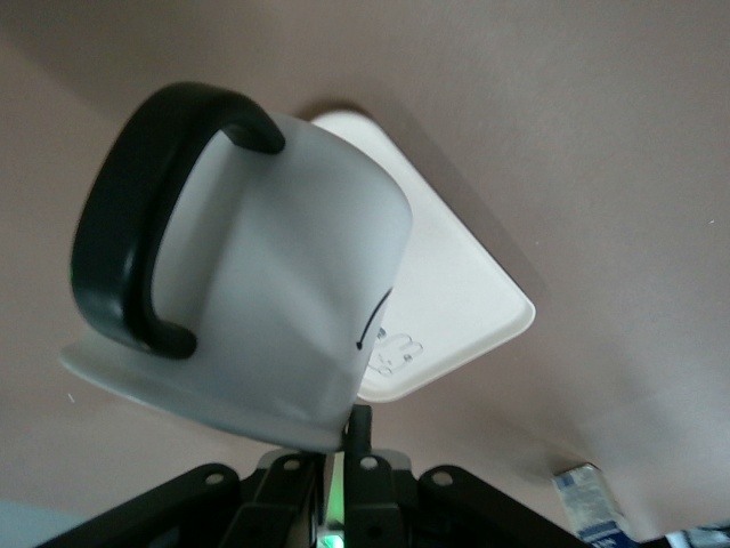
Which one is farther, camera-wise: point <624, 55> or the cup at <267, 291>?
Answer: That would be point <624, 55>.
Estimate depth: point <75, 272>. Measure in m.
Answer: I'd say 0.073 meters.
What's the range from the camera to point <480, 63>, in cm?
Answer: Close to 28.3 centimeters.
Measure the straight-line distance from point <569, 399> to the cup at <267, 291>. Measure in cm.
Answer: ~58.1 centimeters
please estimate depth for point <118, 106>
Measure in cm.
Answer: It's 27.9 centimeters away.
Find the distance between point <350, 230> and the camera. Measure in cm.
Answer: 13.1 centimeters from the camera.
